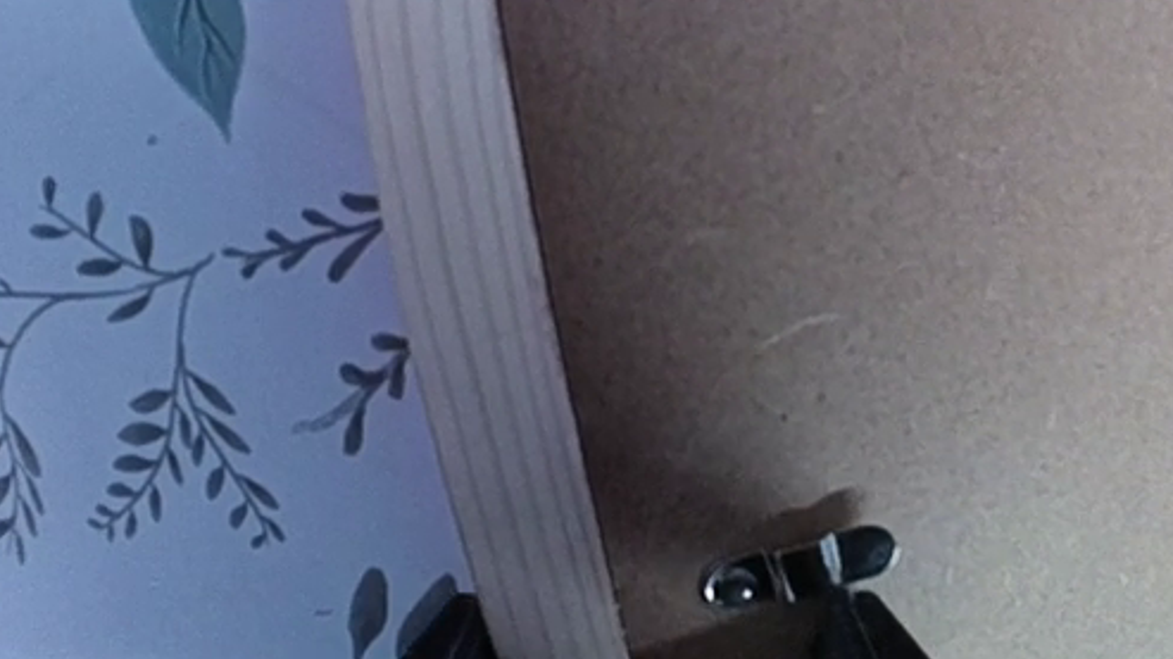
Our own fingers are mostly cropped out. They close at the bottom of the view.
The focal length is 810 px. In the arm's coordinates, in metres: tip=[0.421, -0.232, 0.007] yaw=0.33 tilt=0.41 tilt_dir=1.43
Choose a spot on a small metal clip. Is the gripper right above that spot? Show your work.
Small metal clip: pixel (845, 557)
Where the gripper would land: (662, 625)
Offset right in the picture ≈ 0.024 m
Offset up in the picture ≈ 0.006 m
Picture right, in the arm's axes = (cos(yaw), sin(yaw)) = (cos(0.33), sin(0.33)) = (0.946, 0.324)
Picture up, in the arm's axes = (-sin(yaw), cos(yaw)) = (-0.324, 0.946)
Move = offset right × picture right + offset up × picture up = 0.024 × (0.946, 0.324) + 0.006 × (-0.324, 0.946) = (0.021, 0.013) m
Goal = tip + move = (0.421, -0.232) + (0.021, 0.013) = (0.442, -0.219) m
Distance to move = √(0.021² + 0.013²) = 0.025 m
Lined up (within 0.02 m)? 0.025 ≥ 0.02, so no
